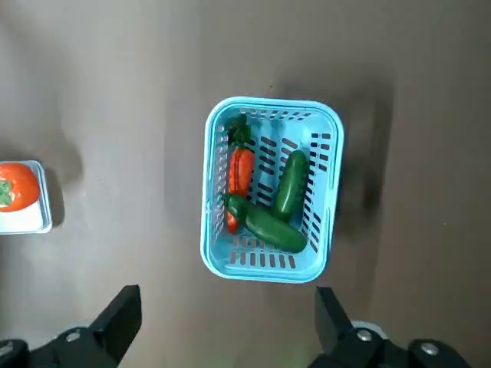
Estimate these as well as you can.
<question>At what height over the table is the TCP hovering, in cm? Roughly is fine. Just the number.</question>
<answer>44</answer>
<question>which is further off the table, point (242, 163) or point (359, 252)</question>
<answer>point (242, 163)</answer>
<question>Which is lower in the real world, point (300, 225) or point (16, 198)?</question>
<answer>point (300, 225)</answer>
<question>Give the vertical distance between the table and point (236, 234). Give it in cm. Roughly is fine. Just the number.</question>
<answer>3</answer>
